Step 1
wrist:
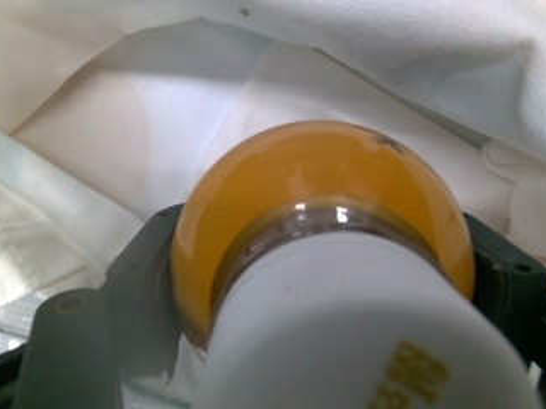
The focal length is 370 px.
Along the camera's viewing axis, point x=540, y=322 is 7.6 centimeters out.
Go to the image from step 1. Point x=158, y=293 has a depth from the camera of 7.8 centimeters.
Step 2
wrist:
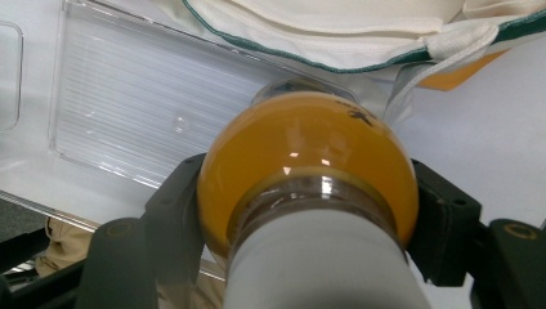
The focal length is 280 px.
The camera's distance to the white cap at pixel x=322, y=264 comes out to 5.0 centimeters.
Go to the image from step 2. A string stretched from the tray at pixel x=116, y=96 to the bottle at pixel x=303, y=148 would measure 24.1 centimeters.
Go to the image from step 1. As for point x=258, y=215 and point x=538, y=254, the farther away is point x=538, y=254.
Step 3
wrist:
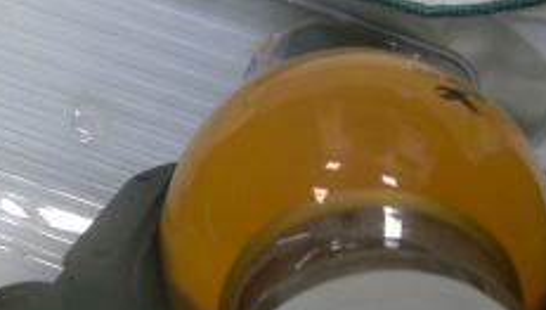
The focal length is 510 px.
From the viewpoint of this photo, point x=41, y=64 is 21.7 centimeters away.
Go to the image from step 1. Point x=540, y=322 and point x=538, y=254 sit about 9.5 centimeters from each other.
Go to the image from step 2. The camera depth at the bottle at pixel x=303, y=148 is 7.4 centimeters.
